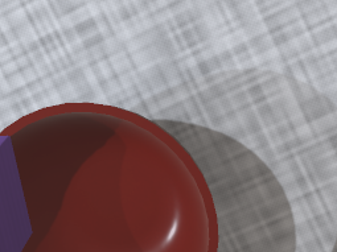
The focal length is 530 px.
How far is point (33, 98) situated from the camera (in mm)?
206

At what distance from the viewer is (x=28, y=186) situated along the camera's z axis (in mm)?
202

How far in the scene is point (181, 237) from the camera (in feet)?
0.64

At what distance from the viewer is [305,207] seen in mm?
192

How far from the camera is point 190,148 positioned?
19.7 centimetres

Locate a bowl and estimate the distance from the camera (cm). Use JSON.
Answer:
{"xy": [107, 218], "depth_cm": 20.6}

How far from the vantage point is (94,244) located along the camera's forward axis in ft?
0.69

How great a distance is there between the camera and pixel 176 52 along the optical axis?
19.0 centimetres
